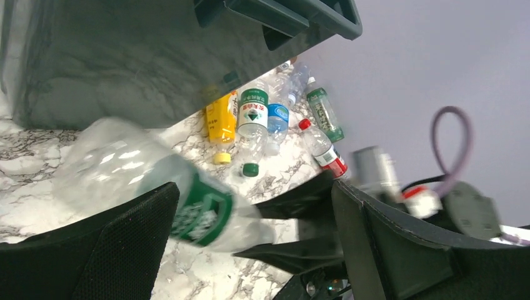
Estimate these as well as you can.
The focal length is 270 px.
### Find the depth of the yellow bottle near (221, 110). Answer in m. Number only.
0.509

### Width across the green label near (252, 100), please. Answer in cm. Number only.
6.1

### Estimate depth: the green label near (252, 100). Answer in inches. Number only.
23.1

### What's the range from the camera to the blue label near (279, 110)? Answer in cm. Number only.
64.0

